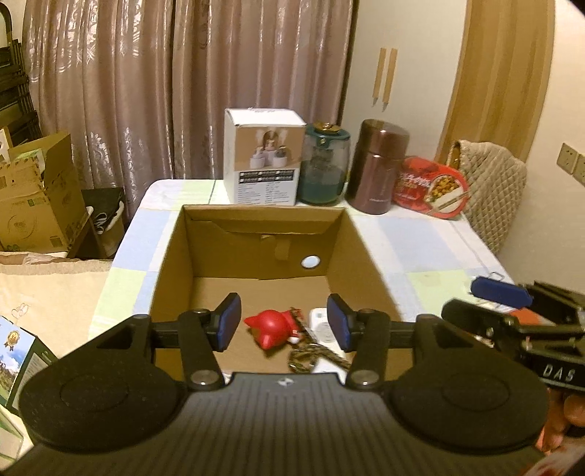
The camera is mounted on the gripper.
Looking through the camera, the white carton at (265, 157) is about 48.9 centimeters away.
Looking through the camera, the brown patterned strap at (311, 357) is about 29.6 centimeters away.
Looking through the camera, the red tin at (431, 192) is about 59.9 centimeters away.
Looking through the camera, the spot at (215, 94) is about 120.7 centimeters away.
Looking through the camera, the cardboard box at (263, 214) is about 34.0 centimeters away.
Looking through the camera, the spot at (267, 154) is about 48.5 centimeters away.
